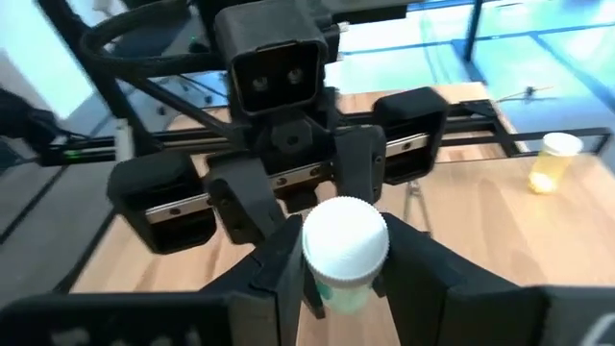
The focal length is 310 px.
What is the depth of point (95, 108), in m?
2.69
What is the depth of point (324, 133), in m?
0.16
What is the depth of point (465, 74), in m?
2.26
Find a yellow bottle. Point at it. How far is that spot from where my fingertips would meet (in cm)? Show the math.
Where the fingertips would meet: pixel (344, 226), depth ≈ 10.9 cm
Yellow bottle: pixel (562, 145), depth ≈ 28.0 cm
Forward = object depth − fingertip depth = 28.0 − 10.9 = 17.1 cm
Right of the fingertips ≈ 21.6 cm
Down from the fingertips ≈ -4.3 cm
Total distance = √(forward² + right² + down²) = √(17.1² + 21.6² + (-4.3)²) = 27.9 cm
